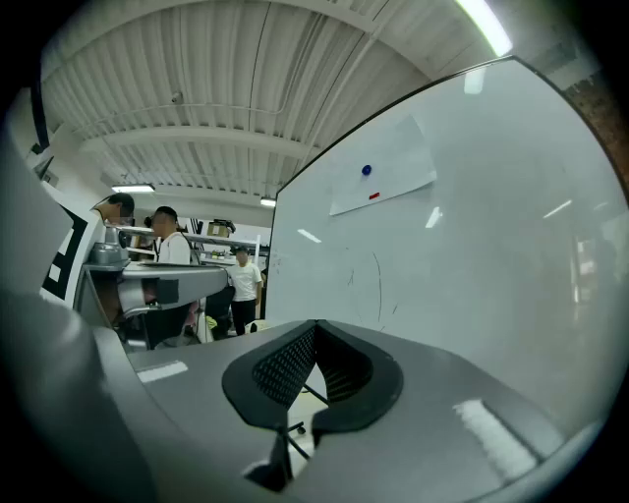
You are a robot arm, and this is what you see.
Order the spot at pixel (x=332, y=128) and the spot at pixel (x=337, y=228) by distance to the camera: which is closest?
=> The spot at pixel (x=337, y=228).
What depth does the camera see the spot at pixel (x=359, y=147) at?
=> 40.2cm.
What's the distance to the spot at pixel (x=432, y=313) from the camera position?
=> 20.2cm.
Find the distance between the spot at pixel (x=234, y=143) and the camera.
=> 152.6cm.
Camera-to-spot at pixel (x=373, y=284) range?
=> 30.3cm.
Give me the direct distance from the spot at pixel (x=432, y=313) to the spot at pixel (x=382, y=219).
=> 21.5cm.
